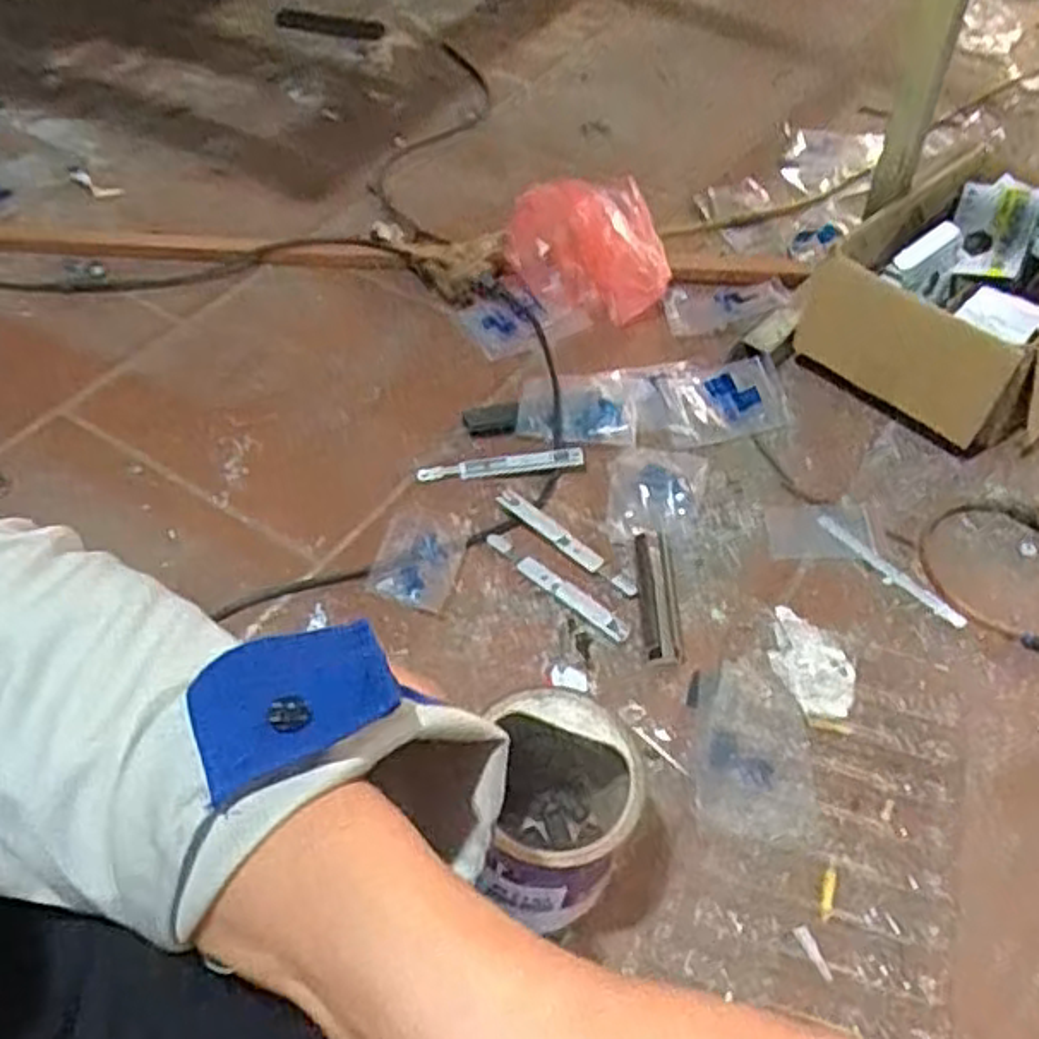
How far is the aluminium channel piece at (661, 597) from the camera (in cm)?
95.0
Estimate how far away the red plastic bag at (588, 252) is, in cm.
122.0
